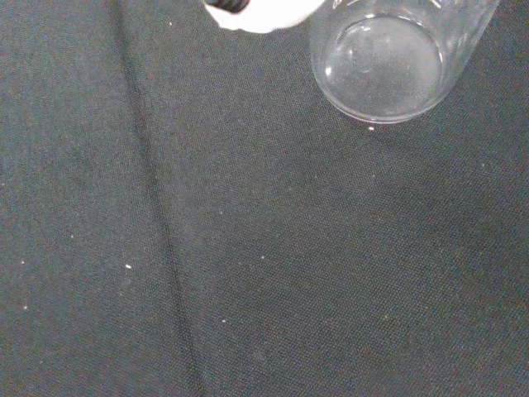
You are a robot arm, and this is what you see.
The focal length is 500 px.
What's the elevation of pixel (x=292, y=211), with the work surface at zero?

Around 0.00 m

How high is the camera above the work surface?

Around 0.16 m

